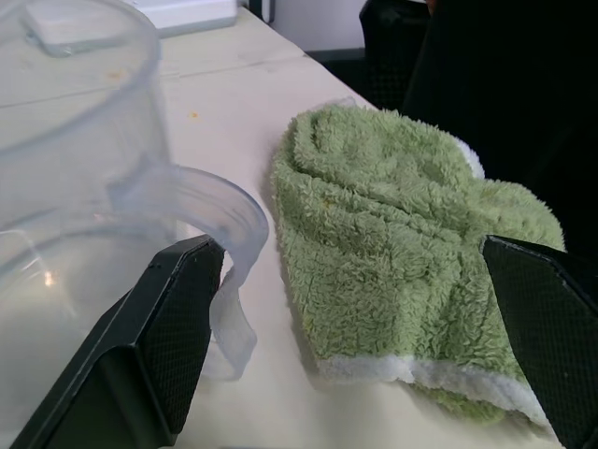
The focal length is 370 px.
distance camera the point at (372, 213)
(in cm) Approx. 15.8 centimetres
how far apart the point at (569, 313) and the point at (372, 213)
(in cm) Approx. 9.6 centimetres
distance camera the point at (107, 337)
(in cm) Approx. 5.7 centimetres
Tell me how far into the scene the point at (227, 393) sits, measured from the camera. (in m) Approx. 0.132 metres
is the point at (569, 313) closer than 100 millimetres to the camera Yes
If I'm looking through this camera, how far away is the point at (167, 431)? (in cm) Approx. 6.4 centimetres
